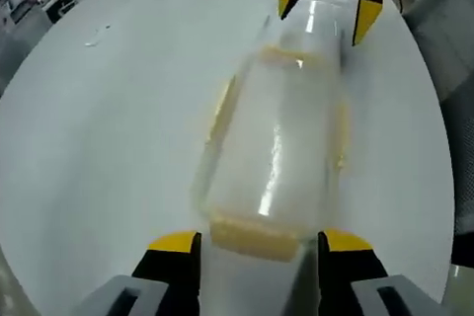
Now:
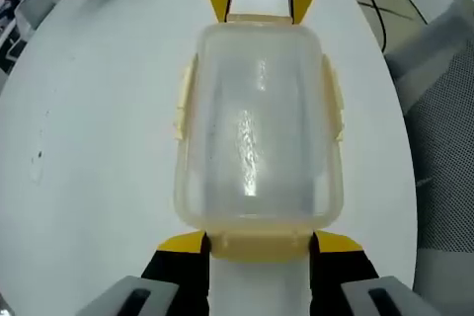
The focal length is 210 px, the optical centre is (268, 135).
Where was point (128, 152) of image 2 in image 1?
[205, 14]
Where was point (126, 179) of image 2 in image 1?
[197, 24]
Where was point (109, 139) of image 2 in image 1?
[188, 10]
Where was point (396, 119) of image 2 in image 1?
[410, 39]
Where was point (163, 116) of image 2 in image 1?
[239, 1]
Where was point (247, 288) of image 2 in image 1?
[283, 93]
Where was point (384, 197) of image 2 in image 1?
[405, 70]
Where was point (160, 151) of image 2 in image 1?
[233, 13]
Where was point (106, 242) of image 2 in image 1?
[152, 61]
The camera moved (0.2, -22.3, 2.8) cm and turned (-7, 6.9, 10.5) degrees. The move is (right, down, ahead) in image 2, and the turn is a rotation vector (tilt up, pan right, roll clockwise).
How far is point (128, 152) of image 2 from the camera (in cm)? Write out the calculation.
In image 1: (205, 14)
Lens distortion: too large to triangulate
Depth ≈ 21.7 cm
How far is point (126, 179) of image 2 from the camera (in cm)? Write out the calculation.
In image 1: (197, 24)
Lens distortion: too large to triangulate
Depth ≈ 20.5 cm
